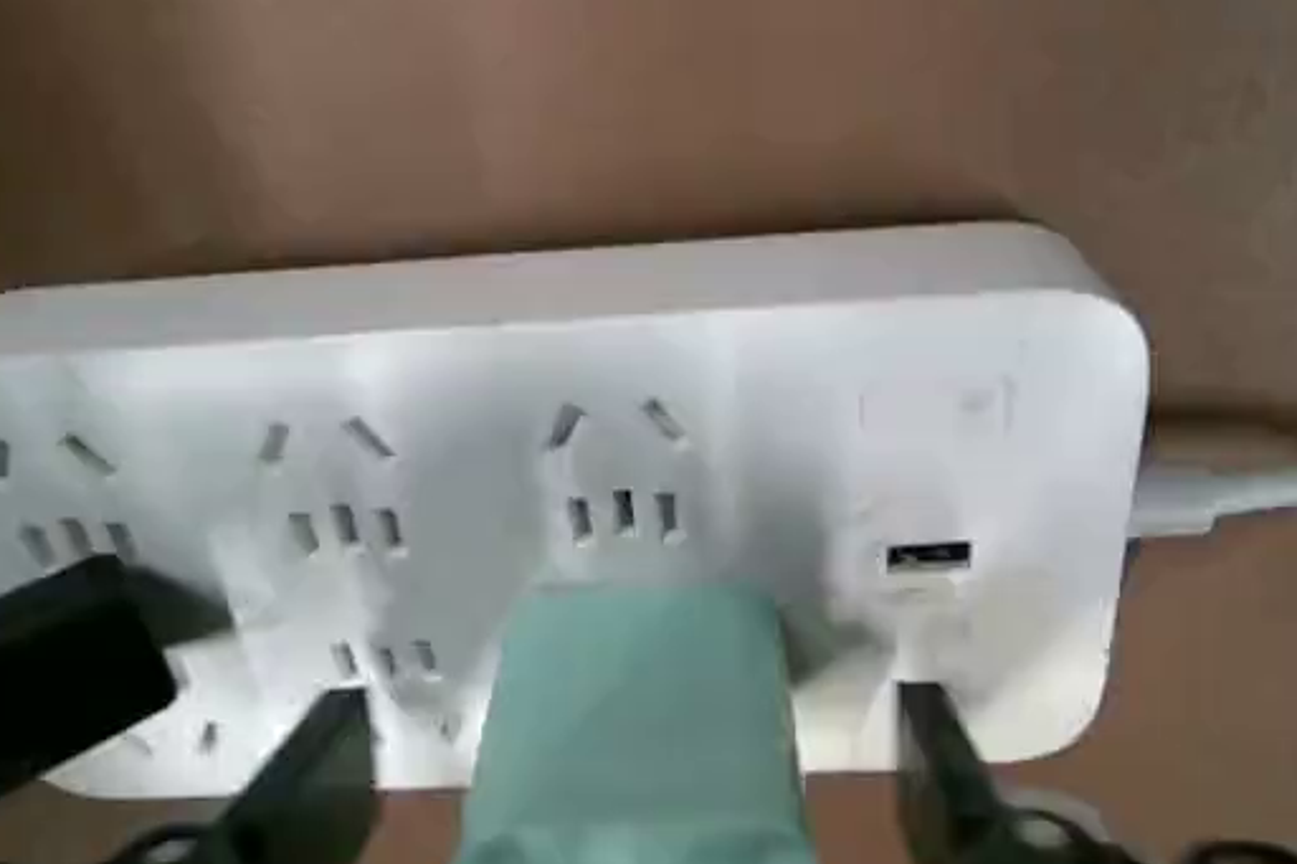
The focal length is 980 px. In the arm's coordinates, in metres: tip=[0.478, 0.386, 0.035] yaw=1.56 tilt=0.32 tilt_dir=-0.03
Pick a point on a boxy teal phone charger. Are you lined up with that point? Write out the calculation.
Boxy teal phone charger: at (629, 771)
Where the gripper would land: (652, 585)
Gap right in the image ≈ 0.001 m
Gap up in the image ≈ 0.022 m, ignoring height (the point only appears below the landing spot because of the viewpoint)
Image right, in the arm's axes = (cos(yaw), sin(yaw)) = (cos(1.56), sin(1.56)) = (0.011, 1.000)
Image up, in the arm's axes = (-sin(yaw), cos(yaw)) = (-1.000, 0.011)
Move = gap right × image right + gap up × image up = 0.001 × (0.011, 1.000) + 0.022 × (-1.000, 0.011) = (-0.022, 0.001) m
Goal = tip + move = (0.478, 0.386) + (-0.022, 0.001) = (0.456, 0.387) m
Length of the move = √((-0.022)² + 0.001²) = 0.022 m
Lined up (within 0.02 m)? 0.022 ≥ 0.02, so no
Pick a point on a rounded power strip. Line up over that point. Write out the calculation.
Rounded power strip: at (515, 480)
Where the gripper would land: (652, 585)
Gap right in the image ≈ -0.016 m
Gap up in the image ≈ 0.042 m
Image right, in the arm's axes = (cos(yaw), sin(yaw)) = (cos(1.56), sin(1.56)) = (0.011, 1.000)
Image up, in the arm's axes = (-sin(yaw), cos(yaw)) = (-1.000, 0.011)
Move = gap right × image right + gap up × image up = -0.016 × (0.011, 1.000) + 0.042 × (-1.000, 0.011) = (-0.042, -0.016) m
Goal = tip + move = (0.478, 0.386) + (-0.042, -0.016) = (0.436, 0.370) m
Length of the move = √((-0.042)² + (-0.016)²) = 0.045 m
Lined up before the move (within 0.02 m)? 0.045 ≥ 0.02, so no
